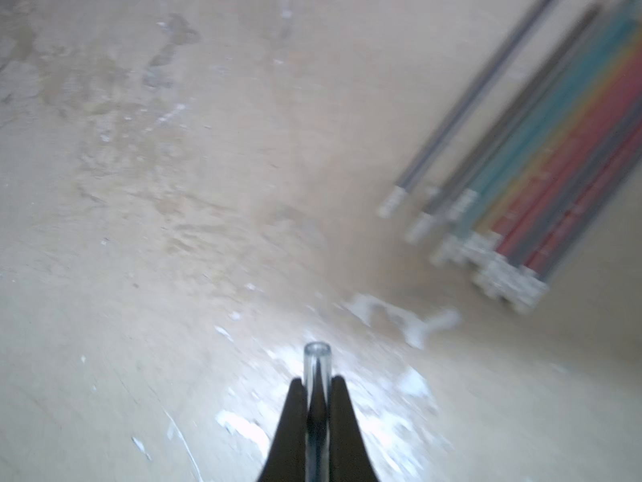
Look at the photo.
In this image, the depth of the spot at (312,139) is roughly 7.1 inches.
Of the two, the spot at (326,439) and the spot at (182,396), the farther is the spot at (182,396).
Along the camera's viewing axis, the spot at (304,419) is 2.9 inches out.
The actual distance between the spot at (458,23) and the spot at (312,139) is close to 4.6 inches.
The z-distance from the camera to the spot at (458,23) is 7.0 inches.
